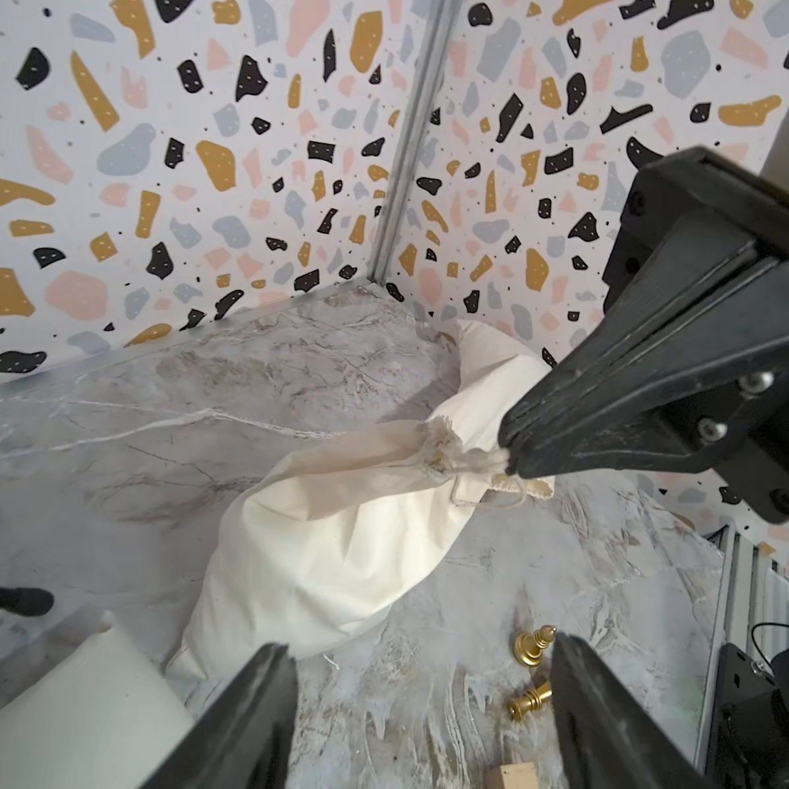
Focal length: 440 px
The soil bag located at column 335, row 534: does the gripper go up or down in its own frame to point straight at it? It's down.
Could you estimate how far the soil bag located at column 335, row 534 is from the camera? Approximately 26.6 centimetres.
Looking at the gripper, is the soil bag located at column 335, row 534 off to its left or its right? That's left.
